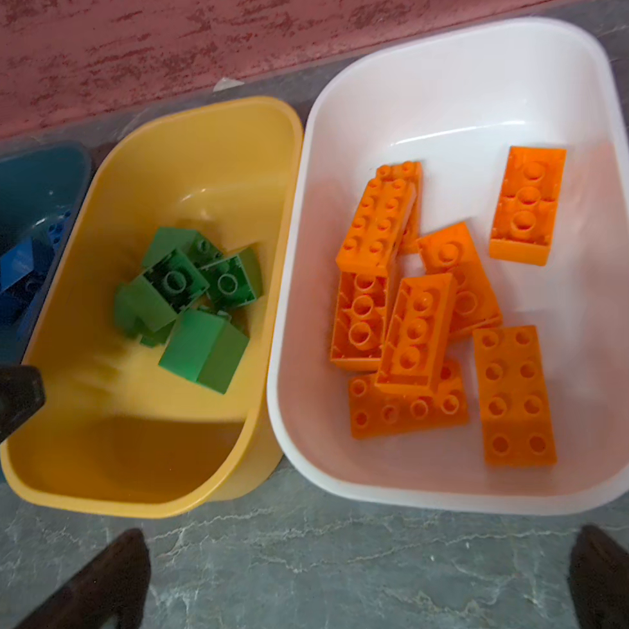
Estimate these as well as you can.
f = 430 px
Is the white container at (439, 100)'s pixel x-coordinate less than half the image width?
no
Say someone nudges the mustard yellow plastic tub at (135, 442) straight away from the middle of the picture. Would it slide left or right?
left
